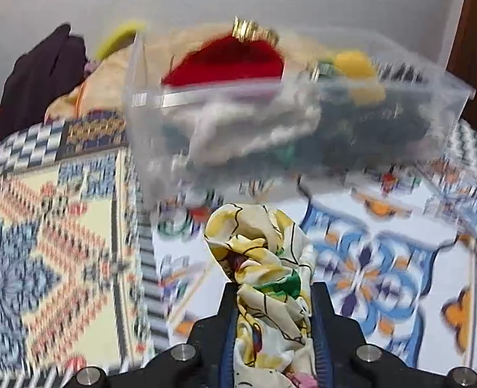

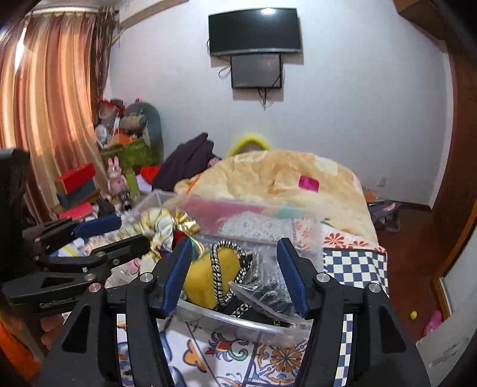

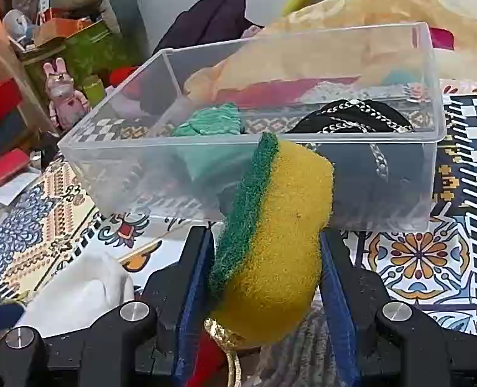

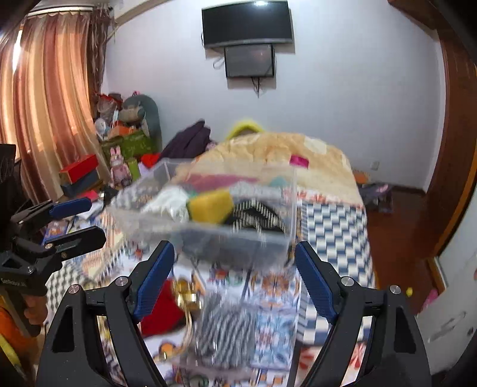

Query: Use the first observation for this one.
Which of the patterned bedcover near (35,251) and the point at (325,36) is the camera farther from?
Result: Farther: the point at (325,36)
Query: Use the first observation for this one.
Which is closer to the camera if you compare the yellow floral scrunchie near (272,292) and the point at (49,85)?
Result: It looks like the yellow floral scrunchie near (272,292) is nearer.
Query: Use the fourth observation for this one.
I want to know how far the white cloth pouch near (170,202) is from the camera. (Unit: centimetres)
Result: Depth: 25.4 cm.
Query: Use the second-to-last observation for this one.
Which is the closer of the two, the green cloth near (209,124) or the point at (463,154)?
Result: the point at (463,154)
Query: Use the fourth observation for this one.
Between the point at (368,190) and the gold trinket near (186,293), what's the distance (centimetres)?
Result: The distance is about 149.3 cm.
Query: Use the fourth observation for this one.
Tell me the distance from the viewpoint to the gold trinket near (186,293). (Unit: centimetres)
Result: It's 17.0 cm away.
